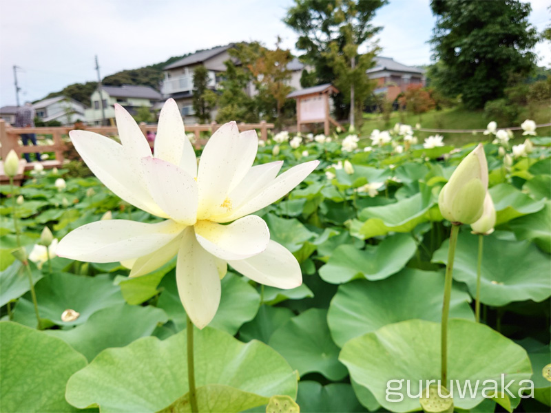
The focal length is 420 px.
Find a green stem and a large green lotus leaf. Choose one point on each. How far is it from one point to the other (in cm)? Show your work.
Green stem: at (447, 304), depth ≈ 51.3 cm
Large green lotus leaf: at (383, 307), depth ≈ 88.3 cm
Difference across the image ≈ 9.4 cm
Depth difference = 88.3 − 51.3 = 37.0 cm
Straight-line distance = √(difference across the image² + depth difference²) = √(9.4² + 37.0²) = 38.2 cm
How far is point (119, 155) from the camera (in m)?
0.440
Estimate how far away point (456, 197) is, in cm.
49.4
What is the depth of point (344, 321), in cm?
83.1
